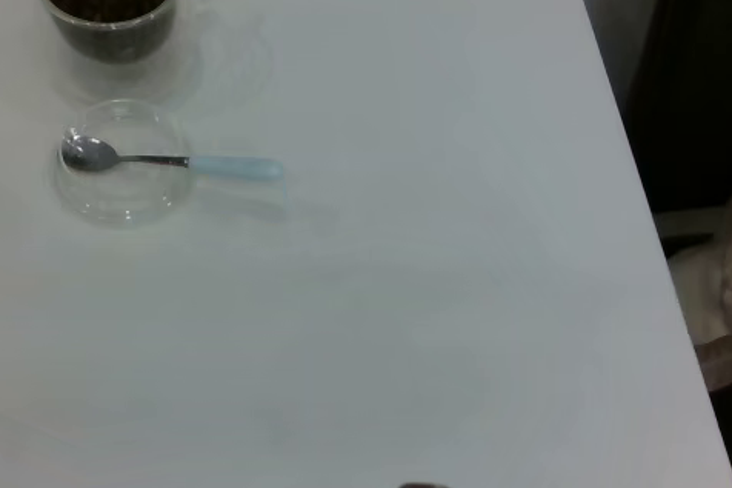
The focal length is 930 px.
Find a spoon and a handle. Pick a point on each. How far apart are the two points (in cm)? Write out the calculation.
Spoon: pixel (83, 153), depth ≈ 57.3 cm
Handle: pixel (246, 168), depth ≈ 57.3 cm
Offset across the image ≈ 10.0 cm
Depth offset = 57.3 - 57.3 = 0.0 cm
Distance = sqrt(offset across the image^2 + depth offset^2) = sqrt(10.0^2 + 0.0^2) = 10.0 cm
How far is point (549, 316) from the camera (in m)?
0.528
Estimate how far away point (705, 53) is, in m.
0.923
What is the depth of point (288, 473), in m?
0.477
